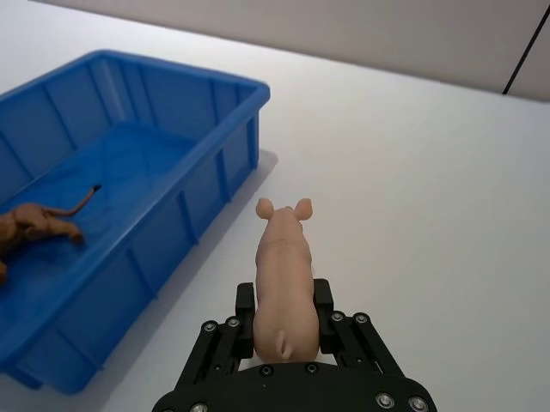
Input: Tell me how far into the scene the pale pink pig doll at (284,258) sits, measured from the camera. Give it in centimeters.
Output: 16.4
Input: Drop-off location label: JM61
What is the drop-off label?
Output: JM61
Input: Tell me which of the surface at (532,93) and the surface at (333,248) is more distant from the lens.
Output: surface at (532,93)
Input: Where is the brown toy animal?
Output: In the blue bin.
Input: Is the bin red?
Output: No, it's blue.
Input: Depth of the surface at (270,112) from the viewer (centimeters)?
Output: 37.9
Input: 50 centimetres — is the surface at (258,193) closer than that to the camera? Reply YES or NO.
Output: YES
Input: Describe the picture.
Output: A black gripper holds a pink toy pig above a white surface, beside a blue plastic bin with a brown toy animal in it.
